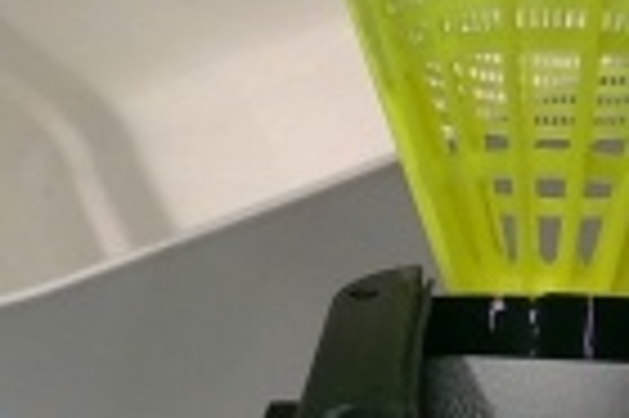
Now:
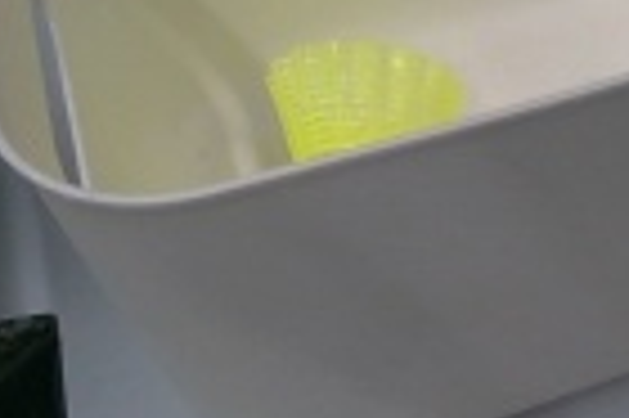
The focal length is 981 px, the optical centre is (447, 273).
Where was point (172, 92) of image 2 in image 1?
[8, 132]
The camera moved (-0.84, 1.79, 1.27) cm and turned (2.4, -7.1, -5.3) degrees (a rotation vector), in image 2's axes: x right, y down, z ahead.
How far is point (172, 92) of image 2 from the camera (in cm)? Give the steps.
Match in image 1: (8, 132)
Lens distortion: small
Corrected for the turn = (8, 132) rotated by (-2.4, 7.1, 5.3) degrees = (161, 147)
Disparity in y = 147 - 92 = 55 px
Pixels from centre = 147 - 273 = -126 px
Depth = (focal length * move down - pixels from centre * move ahead) / disparity = (981 * 1.79 - (-126) * 1.27) / 55 = (1755.99 - (-160.02)) / 55 = 1916.01 / 55 = 34.8 cm
